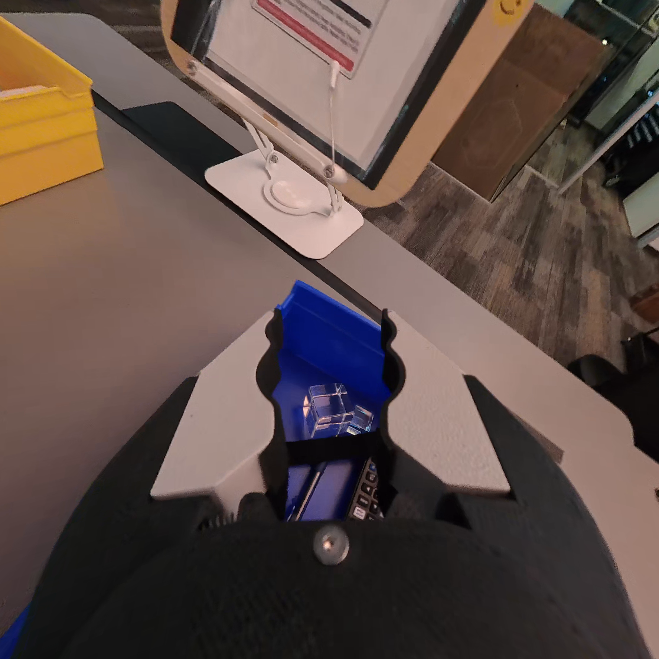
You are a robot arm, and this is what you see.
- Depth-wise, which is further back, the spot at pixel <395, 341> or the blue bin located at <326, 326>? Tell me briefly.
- The blue bin located at <326, 326> is the farther one.
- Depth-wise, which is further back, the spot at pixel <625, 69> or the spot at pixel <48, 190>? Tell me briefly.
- The spot at pixel <625, 69> is the farther one.
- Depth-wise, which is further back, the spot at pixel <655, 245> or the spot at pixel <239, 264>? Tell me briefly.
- The spot at pixel <655, 245> is the farther one.
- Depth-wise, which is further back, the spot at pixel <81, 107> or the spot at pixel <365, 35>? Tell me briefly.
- The spot at pixel <81, 107> is the farther one.
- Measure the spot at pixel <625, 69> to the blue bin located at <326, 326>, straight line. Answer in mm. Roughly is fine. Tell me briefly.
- It comes to 6540mm.
